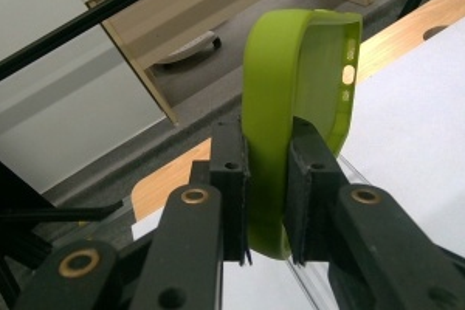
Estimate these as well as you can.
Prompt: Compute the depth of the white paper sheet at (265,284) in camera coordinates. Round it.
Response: Around 34 centimetres.

